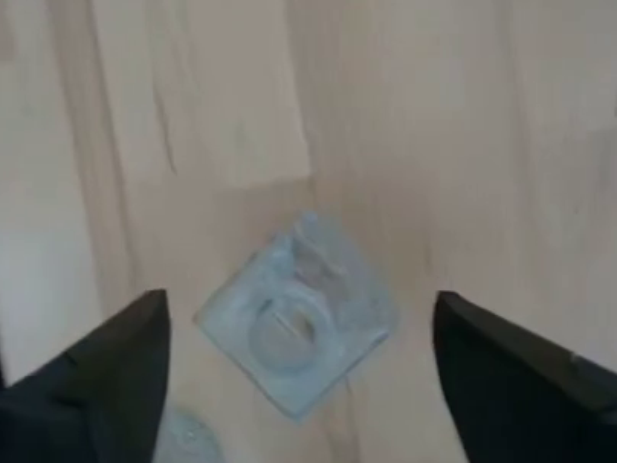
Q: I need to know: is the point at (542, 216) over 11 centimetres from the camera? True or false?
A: True.
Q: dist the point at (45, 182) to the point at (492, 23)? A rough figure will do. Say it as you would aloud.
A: Twenty-three centimetres.
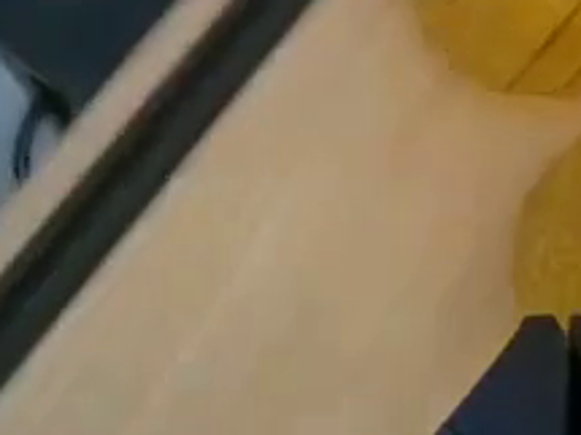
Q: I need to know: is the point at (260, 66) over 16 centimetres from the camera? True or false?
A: True.
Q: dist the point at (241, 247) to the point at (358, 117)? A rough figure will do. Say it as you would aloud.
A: Six centimetres.
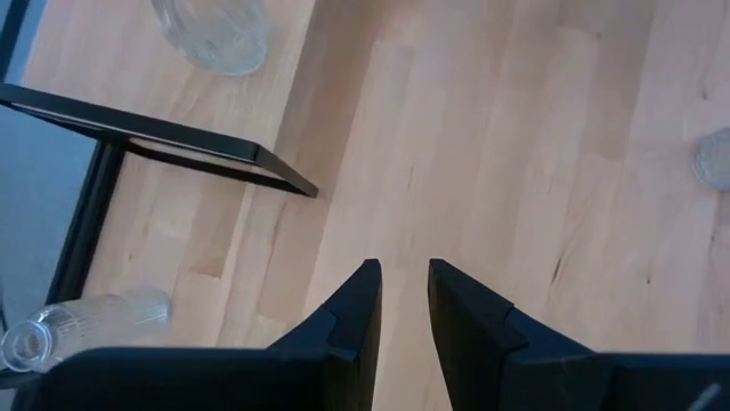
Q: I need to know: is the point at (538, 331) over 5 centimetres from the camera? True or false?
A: True.
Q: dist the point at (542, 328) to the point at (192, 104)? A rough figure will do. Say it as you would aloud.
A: Twenty-six centimetres.
